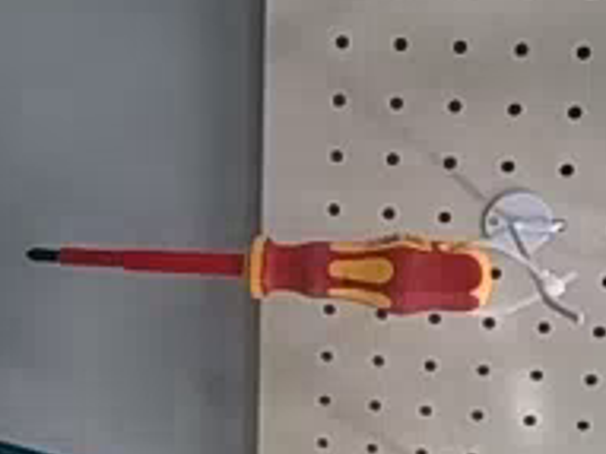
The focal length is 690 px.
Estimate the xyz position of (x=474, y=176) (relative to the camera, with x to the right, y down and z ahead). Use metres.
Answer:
(0.087, -0.026, 0.350)

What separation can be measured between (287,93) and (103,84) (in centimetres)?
11.8

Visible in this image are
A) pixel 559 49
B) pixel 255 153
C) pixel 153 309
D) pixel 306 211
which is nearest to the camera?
pixel 559 49

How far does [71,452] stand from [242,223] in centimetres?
21.9

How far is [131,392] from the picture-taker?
1.519ft

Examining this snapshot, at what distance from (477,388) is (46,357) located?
280mm

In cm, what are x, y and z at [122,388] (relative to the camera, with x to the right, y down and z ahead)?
(-12.1, 10.8, 46.3)

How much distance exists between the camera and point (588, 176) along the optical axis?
34.3cm

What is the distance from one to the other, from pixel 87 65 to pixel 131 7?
43mm

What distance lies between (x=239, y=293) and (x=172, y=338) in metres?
0.056

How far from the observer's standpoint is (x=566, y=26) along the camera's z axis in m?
0.323

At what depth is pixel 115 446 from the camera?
1.575 ft

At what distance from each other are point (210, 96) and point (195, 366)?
17.7cm

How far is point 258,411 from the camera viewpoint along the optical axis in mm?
413

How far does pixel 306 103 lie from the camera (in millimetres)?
350

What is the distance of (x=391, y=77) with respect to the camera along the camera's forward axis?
0.341m

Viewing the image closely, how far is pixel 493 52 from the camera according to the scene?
33.1 cm

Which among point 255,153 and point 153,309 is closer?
point 255,153

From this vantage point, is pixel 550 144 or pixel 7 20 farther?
pixel 7 20

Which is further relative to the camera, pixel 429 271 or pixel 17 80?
pixel 17 80

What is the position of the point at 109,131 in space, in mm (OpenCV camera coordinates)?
(-115, -57, 404)

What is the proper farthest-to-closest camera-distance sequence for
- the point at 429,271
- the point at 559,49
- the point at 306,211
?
the point at 306,211 > the point at 559,49 > the point at 429,271

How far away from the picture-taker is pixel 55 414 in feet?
1.569
